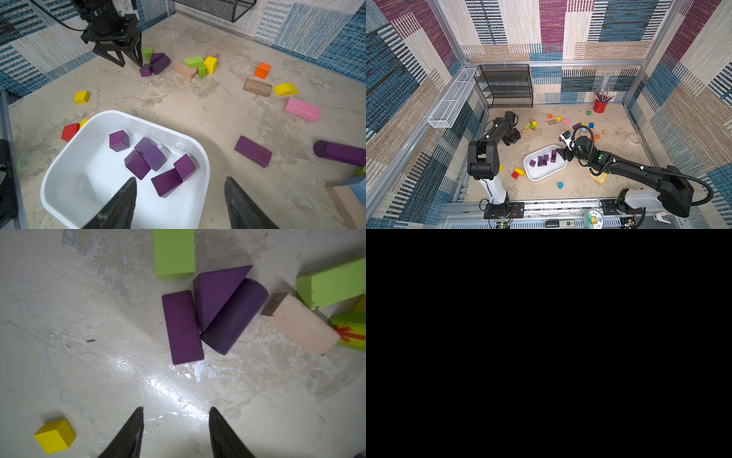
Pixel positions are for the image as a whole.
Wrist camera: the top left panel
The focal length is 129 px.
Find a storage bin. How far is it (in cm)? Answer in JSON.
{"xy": [65, 190], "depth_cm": 21.9}
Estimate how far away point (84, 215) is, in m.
0.20
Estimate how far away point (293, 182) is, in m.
0.23
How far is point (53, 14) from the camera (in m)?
0.41
